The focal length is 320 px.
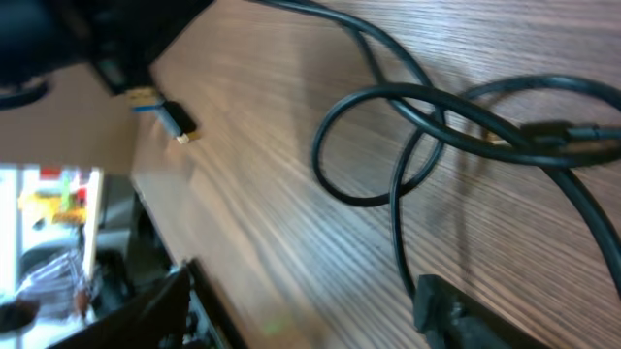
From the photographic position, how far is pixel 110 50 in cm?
17.6

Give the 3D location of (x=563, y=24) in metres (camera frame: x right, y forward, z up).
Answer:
(0.117, 0.143, 0.068)

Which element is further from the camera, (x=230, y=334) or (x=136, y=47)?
(x=230, y=334)

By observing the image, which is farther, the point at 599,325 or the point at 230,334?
the point at 230,334

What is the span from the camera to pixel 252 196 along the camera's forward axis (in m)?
0.335

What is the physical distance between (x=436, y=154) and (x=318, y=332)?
0.174m

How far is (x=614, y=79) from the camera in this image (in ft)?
0.429

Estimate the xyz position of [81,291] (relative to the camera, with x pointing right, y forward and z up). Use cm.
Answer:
(-143.7, 198.5, -75.2)

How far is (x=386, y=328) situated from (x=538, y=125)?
153 mm

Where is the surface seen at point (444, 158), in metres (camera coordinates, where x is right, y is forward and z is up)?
(0.080, 0.183, 0.009)

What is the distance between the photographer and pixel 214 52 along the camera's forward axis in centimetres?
40.3

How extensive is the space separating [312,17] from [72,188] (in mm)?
2176

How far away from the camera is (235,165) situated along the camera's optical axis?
0.361 m

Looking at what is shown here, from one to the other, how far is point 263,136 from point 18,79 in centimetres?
18.8

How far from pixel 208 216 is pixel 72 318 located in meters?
2.289

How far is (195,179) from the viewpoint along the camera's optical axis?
1.462ft

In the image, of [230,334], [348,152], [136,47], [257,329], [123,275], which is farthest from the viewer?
[123,275]

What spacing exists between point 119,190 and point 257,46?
204.3cm

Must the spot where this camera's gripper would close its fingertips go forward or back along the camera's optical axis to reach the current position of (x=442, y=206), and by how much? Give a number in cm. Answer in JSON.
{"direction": "forward", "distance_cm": 8.9}

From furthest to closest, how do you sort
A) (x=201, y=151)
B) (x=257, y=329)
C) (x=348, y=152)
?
(x=201, y=151), (x=257, y=329), (x=348, y=152)

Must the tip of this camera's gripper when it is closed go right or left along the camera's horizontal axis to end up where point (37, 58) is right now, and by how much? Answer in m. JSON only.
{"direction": "left", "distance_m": 0.140}

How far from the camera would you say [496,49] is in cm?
16.3

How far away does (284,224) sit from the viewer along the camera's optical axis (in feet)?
0.965

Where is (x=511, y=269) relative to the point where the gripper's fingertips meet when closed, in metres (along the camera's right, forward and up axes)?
(0.103, 0.062, -0.013)

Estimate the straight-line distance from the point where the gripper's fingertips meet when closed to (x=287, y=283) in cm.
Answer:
20.7

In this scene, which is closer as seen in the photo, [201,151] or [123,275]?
[201,151]

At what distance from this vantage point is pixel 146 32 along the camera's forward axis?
0.182m
